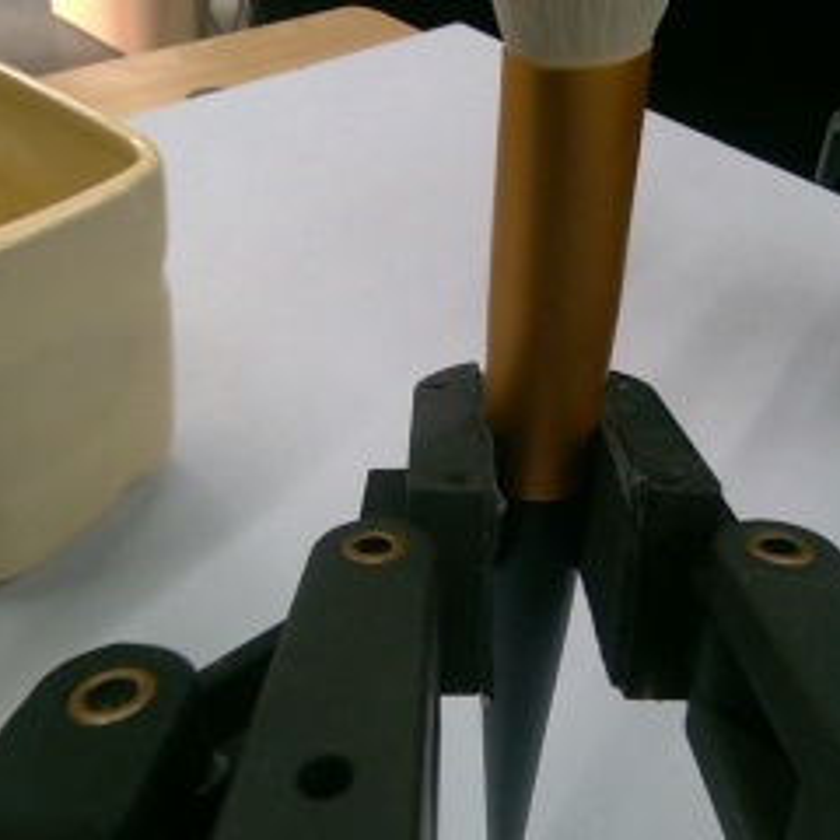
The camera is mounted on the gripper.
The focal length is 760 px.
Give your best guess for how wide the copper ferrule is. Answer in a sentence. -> I'd estimate 1.5 cm.
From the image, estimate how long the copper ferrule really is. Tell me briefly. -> Looks like 4.8 cm.
